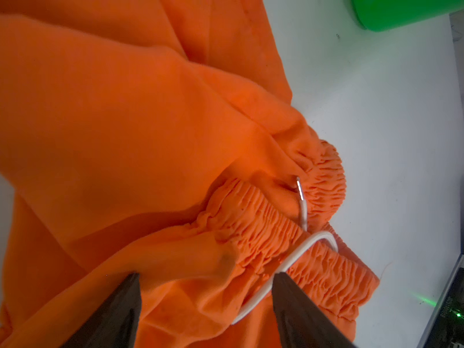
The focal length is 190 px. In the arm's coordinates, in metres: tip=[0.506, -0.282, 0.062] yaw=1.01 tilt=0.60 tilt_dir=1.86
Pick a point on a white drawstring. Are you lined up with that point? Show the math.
White drawstring: pixel (323, 235)
Where the gripper would land if lowered straight down: (198, 266)
Error right in the image ≈ 0.101 m
Error up in the image ≈ 0.003 m
Image right, in the arm's axes = (cos(yaw), sin(yaw)) = (cos(1.01), sin(1.01)) = (0.532, 0.847)
Image up, in the arm's axes = (-sin(yaw), cos(yaw)) = (-0.847, 0.532)
Move = error right × image right + error up × image up = 0.101 × (0.532, 0.847) + 0.003 × (-0.847, 0.532) = (0.051, 0.087) m
Goal = tip + move = (0.506, -0.282) + (0.051, 0.087) = (0.557, -0.195) m
Length of the move = √(0.051² + 0.087²) = 0.101 m
Lined up (within 0.02 m)? 0.101 ≥ 0.02, so no
